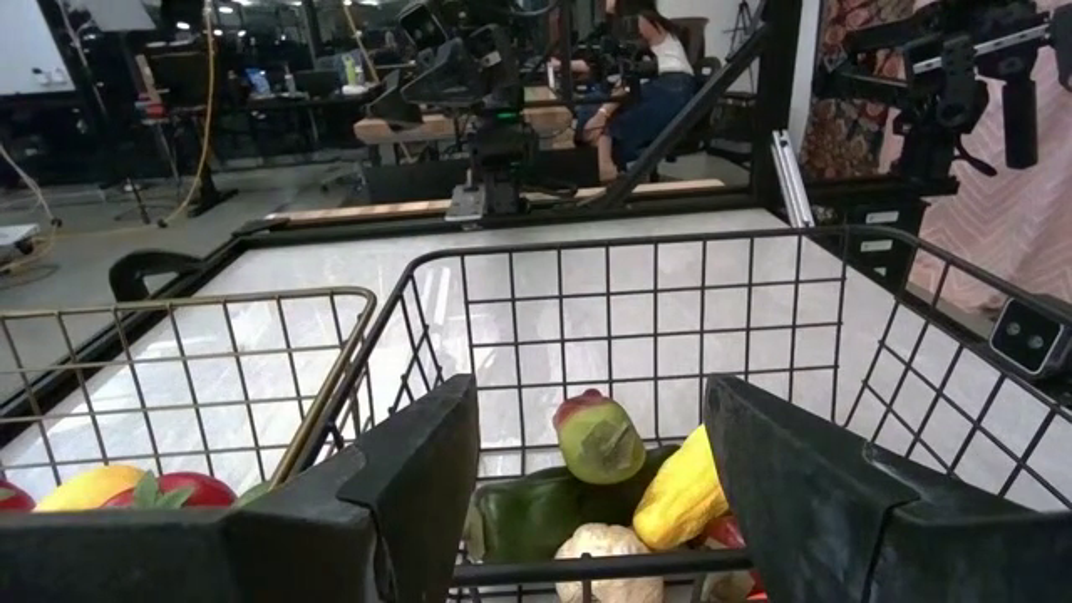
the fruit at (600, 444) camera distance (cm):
24
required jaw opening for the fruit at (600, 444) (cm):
3
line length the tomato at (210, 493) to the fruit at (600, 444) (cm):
17
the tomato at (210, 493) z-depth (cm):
24
